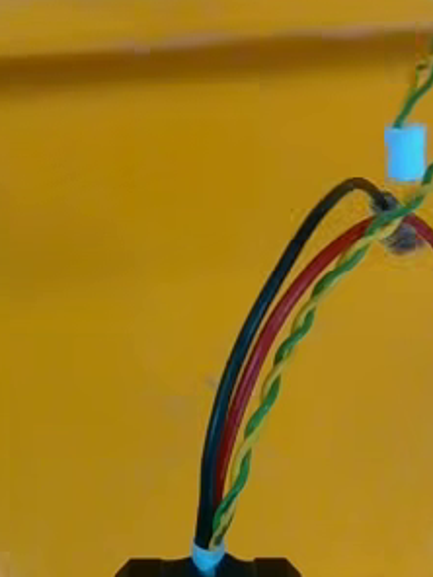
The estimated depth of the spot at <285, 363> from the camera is 0.29 meters.
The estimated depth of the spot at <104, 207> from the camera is 0.27 meters.
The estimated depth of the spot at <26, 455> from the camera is 0.30 meters.
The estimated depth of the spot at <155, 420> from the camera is 0.30 meters.
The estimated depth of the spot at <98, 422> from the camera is 0.30 meters.
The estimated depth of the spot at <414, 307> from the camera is 0.29 meters.
